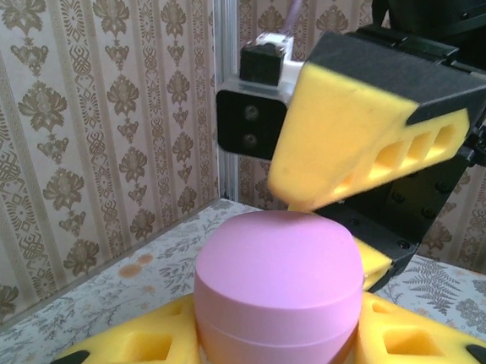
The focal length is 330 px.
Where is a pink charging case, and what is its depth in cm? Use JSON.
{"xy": [279, 284], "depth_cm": 6.3}
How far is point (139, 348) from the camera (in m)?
0.07
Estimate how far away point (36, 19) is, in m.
0.46
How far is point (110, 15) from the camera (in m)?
0.54
